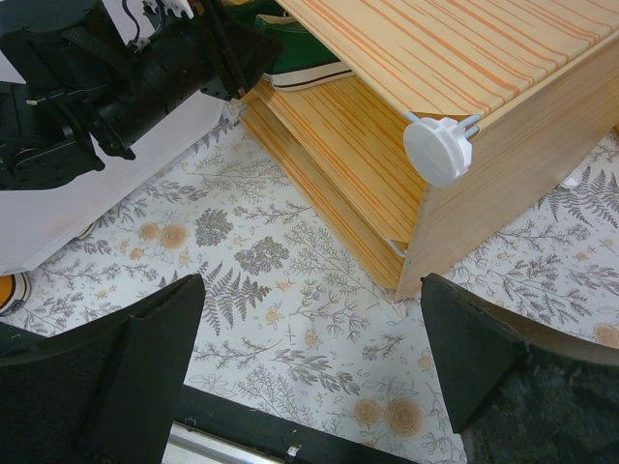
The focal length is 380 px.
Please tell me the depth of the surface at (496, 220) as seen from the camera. 41.8 cm.
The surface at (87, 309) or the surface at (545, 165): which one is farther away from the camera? The surface at (87, 309).
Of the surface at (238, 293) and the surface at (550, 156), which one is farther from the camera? The surface at (238, 293).
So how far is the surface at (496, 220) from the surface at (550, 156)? 10.3 cm.
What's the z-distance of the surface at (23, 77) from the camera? 25.6 cm.
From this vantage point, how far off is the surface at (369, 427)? 41.9 cm.
